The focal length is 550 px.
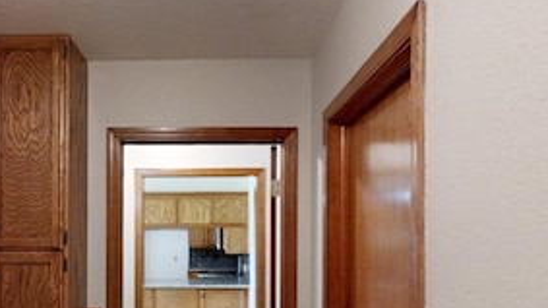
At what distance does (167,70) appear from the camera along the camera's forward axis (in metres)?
2.70

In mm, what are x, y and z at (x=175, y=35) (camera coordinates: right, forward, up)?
(-425, 2383, 486)

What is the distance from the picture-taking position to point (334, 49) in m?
2.25

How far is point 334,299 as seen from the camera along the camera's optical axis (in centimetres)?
218

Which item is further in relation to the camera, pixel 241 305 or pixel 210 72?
pixel 241 305

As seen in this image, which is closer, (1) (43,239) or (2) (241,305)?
(1) (43,239)

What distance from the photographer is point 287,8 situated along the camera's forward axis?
2.15 metres

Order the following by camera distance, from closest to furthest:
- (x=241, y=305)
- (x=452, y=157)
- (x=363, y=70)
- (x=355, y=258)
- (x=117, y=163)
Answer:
1. (x=452, y=157)
2. (x=363, y=70)
3. (x=355, y=258)
4. (x=117, y=163)
5. (x=241, y=305)

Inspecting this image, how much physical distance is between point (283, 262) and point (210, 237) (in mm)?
5198

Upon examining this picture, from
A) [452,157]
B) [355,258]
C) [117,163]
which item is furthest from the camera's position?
[117,163]

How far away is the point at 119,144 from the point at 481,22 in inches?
77.8

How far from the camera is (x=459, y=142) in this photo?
3.56 feet

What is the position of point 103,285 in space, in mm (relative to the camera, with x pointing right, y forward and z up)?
(-821, 2527, -631)

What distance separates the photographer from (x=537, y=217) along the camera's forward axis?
2.67ft

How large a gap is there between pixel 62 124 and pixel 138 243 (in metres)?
2.06

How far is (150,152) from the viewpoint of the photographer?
4137 millimetres

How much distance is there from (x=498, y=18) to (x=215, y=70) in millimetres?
1880

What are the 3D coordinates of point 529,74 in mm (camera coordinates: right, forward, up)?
(356, 861, 106)

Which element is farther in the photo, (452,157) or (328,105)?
(328,105)

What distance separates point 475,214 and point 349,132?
129 cm

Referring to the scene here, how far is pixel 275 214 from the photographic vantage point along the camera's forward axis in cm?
295

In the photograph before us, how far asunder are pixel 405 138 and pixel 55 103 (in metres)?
1.44

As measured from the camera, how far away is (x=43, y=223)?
2.19 metres
